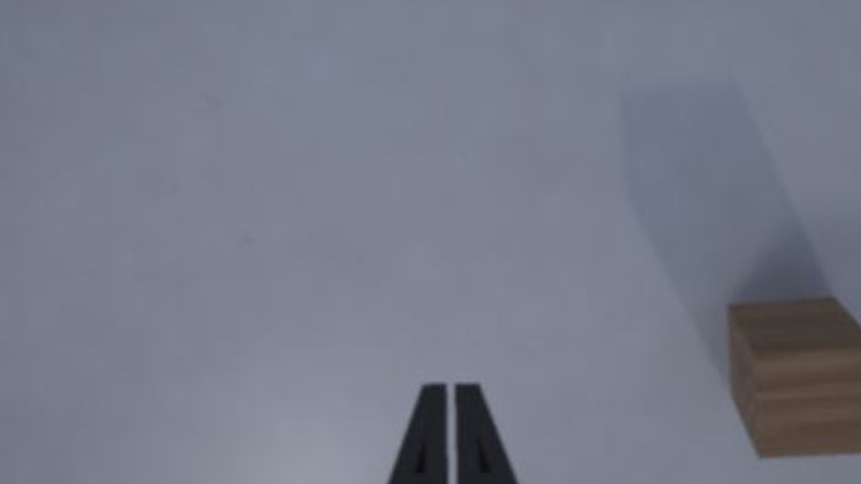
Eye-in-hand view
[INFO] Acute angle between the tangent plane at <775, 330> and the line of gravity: 0°
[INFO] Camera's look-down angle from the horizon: 71°
